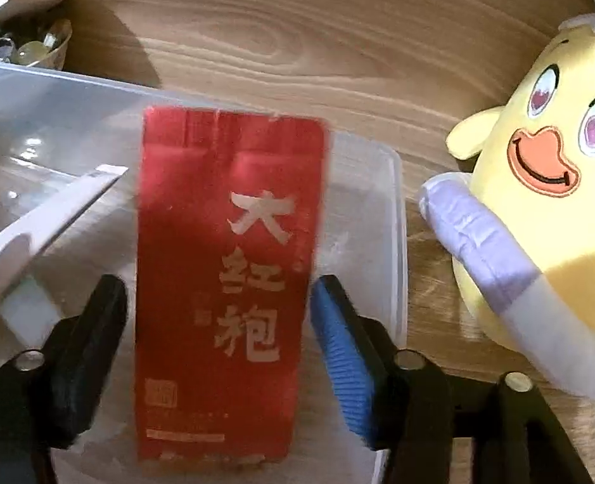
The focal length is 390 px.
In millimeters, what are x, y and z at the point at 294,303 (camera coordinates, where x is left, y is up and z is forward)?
(1, -21, 132)

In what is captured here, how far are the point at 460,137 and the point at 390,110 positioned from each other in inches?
2.13

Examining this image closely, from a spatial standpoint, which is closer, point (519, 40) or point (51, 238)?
point (51, 238)

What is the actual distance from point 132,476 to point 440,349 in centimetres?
16.3

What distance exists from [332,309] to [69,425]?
0.231ft

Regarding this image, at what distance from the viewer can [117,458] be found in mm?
132

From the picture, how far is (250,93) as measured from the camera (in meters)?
0.268

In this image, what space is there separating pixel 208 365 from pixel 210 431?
26 millimetres

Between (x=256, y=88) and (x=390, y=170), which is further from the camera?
(x=256, y=88)

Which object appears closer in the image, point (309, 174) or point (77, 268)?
point (309, 174)

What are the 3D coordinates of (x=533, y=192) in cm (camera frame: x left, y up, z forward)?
(-10.5, 1.7, 14.9)

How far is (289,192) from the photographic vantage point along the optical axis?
0.390 ft

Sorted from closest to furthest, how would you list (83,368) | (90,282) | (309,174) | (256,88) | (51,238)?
(83,368) < (309,174) < (51,238) < (90,282) < (256,88)

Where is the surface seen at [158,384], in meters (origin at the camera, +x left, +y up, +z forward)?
(0.045, -0.050, 0.121)

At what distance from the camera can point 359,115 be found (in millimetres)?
268

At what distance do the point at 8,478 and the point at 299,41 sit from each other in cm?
26.0

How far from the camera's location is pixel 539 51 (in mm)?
201

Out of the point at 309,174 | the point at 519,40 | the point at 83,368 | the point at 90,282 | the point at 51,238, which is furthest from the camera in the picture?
the point at 519,40

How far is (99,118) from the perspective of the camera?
0.167m

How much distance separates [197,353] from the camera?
12.6cm

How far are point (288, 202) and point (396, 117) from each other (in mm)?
179

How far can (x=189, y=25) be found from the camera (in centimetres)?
23.1

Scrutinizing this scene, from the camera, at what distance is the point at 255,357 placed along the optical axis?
132 mm
